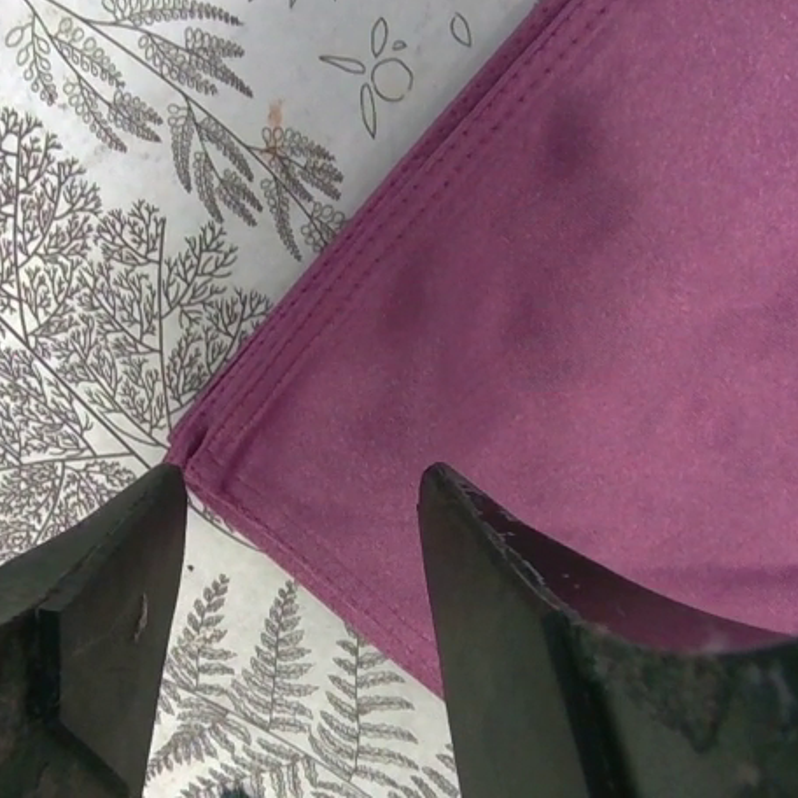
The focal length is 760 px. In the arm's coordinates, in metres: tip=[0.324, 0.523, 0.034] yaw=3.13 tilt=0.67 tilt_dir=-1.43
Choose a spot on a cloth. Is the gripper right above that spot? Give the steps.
Cloth: at (665, 303)
Going straight down, the gripper lands at: (312, 449)
Offset right in the image: about 0.073 m
Offset up in the image: about 0.033 m
Image right, in the arm's axes = (cos(yaw), sin(yaw)) = (cos(3.13), sin(3.13)) = (-1.000, 0.012)
Image up, in the arm's axes = (-sin(yaw), cos(yaw)) = (-0.012, -1.000)
Move = offset right * image right + offset up * image up = 0.073 * (-1.000, 0.012) + 0.033 * (-0.012, -1.000) = (-0.073, -0.032) m
Target = tip + move = (0.324, 0.523) + (-0.073, -0.032) = (0.251, 0.491) m
Distance to move = sqrt((-0.073)^2 + (-0.032)^2) = 0.080 m
Lined up (within 0.02 m)? 0.080 >= 0.02, so no
